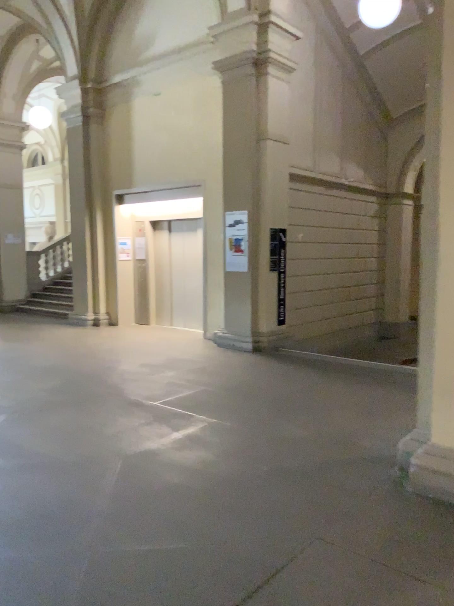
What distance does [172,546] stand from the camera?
2498mm

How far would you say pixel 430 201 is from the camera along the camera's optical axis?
3.11 m

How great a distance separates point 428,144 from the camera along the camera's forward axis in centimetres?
317

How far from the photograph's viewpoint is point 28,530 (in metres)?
2.64

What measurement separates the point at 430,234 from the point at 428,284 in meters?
0.30

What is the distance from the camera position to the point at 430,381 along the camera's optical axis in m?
3.17

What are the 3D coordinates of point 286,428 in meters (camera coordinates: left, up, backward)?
(-0.48, -1.04, -4.14)

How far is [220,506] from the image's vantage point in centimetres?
288

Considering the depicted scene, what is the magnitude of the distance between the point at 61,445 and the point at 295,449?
1.76 metres

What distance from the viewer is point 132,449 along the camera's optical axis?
3.71 meters

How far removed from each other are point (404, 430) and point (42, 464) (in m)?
2.78

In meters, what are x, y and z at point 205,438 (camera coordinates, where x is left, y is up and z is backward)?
(0.17, -1.07, -3.94)

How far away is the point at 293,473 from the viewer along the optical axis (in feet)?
10.8

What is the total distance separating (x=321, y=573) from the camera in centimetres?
229

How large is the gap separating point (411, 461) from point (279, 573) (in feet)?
4.04

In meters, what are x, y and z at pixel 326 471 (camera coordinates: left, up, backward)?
(-0.65, -1.12, -3.33)

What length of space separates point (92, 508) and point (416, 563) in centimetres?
172
